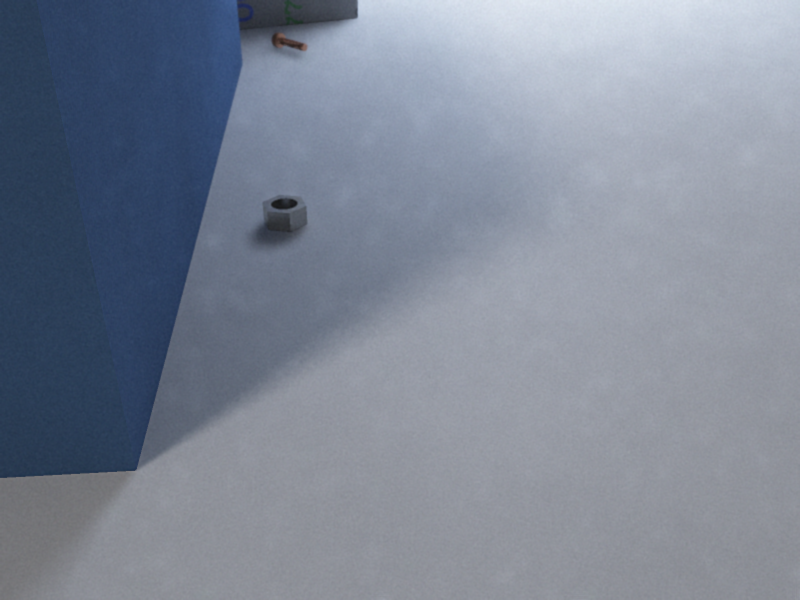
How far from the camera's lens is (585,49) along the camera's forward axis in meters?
0.459

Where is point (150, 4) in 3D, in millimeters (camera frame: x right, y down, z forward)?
(-62, -74, 214)

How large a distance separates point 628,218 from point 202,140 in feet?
0.477

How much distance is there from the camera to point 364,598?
15.2 centimetres

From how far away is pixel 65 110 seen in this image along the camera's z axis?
0.467ft

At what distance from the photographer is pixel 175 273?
232mm

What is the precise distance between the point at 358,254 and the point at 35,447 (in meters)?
0.115

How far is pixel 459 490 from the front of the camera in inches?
6.90

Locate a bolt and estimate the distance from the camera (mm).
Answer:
(282, 42), 456 mm

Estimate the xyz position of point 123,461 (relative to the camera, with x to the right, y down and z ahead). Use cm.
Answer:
(-5.8, 3.4, 17.9)

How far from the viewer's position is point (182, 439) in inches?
7.43

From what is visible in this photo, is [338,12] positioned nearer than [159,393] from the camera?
No

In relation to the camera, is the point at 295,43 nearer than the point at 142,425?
No

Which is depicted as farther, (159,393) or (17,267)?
(159,393)

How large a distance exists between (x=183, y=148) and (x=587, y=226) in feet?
0.423

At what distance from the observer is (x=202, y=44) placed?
300 millimetres

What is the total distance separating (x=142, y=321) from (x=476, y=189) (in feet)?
0.482

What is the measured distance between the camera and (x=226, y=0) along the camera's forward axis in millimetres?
377
